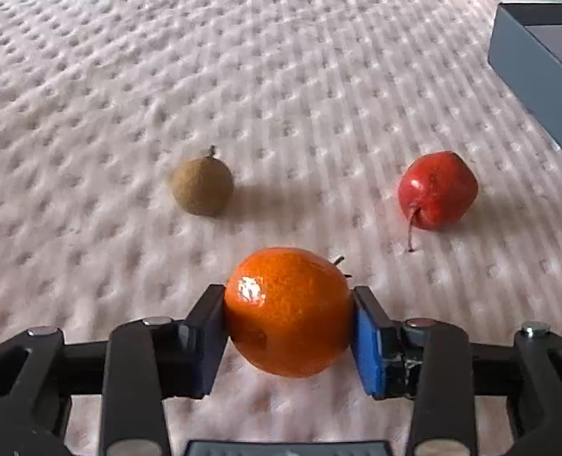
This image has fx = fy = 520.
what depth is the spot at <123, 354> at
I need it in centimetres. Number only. 9.2
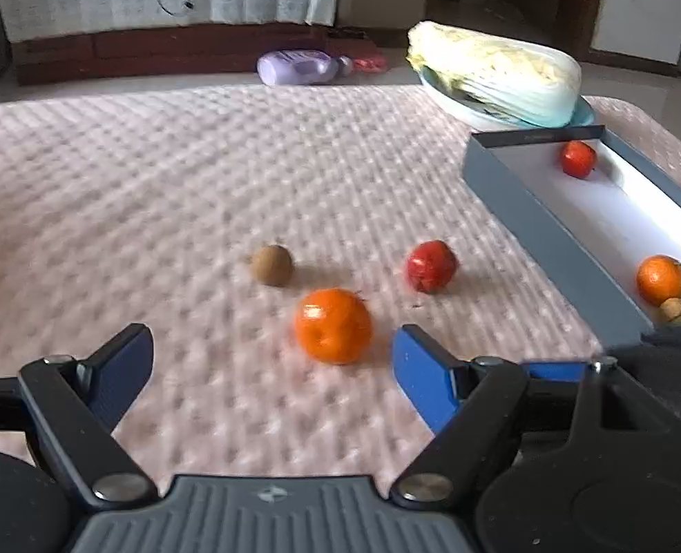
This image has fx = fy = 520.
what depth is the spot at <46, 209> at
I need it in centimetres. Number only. 33.8
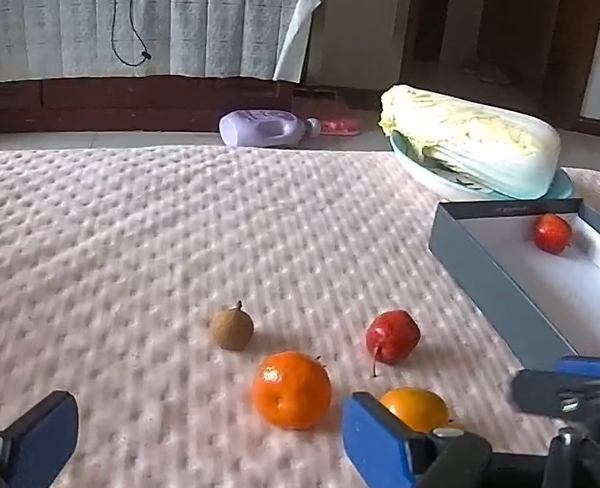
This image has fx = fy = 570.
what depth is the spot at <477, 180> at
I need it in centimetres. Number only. 57.5
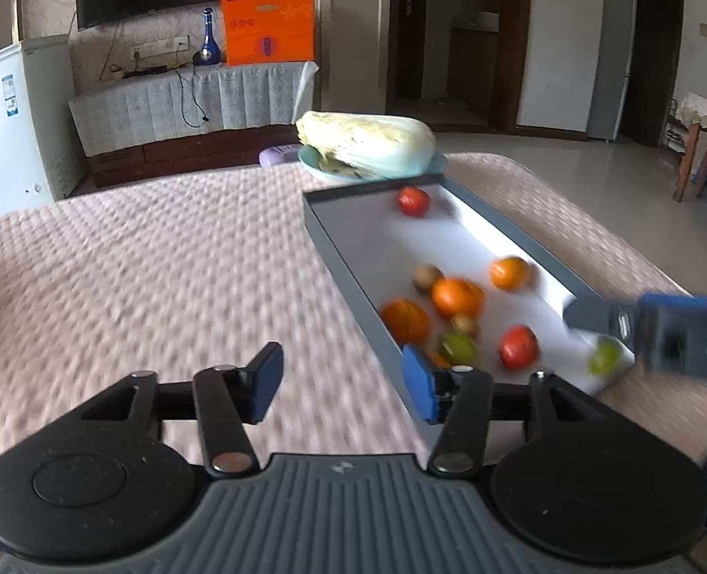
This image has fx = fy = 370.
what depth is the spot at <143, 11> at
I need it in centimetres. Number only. 133.8
